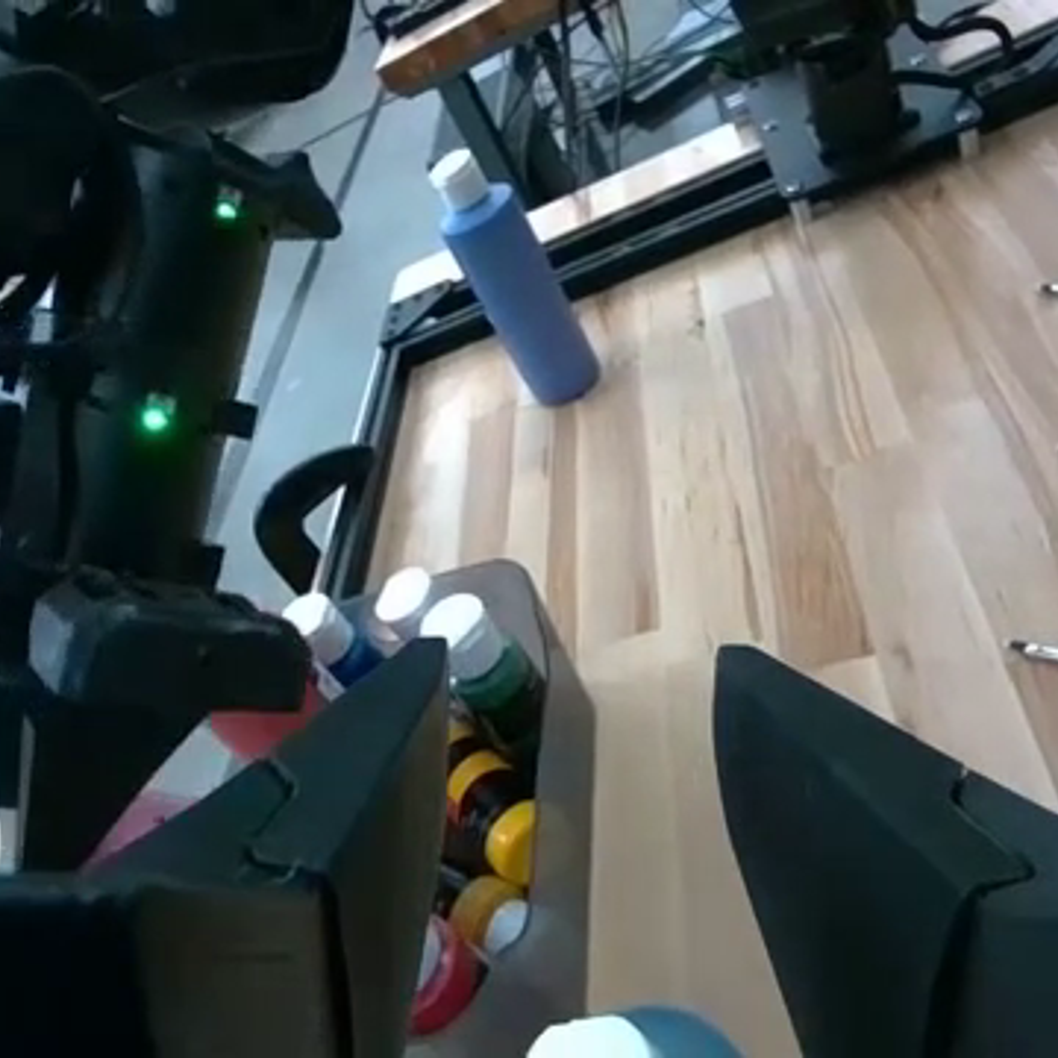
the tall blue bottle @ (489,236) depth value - 551 mm
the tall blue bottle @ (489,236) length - 164 mm
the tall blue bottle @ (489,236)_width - 48 mm
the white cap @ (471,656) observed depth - 360 mm
